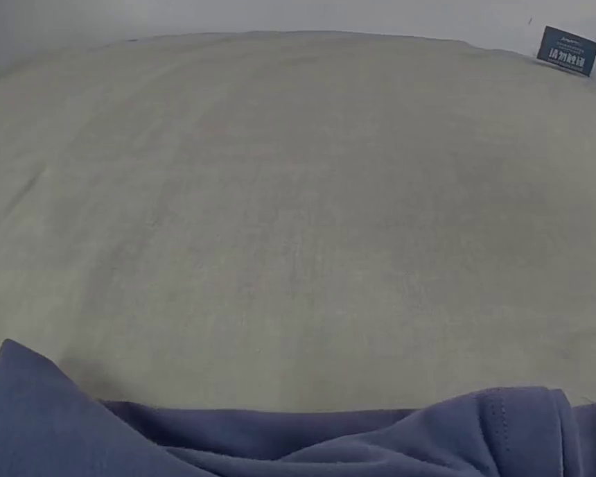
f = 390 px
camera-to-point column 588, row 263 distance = 196 millimeters
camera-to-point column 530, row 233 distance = 218 millimeters
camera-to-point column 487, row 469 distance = 86 millimeters
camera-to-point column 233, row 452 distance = 118 millimeters
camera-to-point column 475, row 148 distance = 313 millimeters
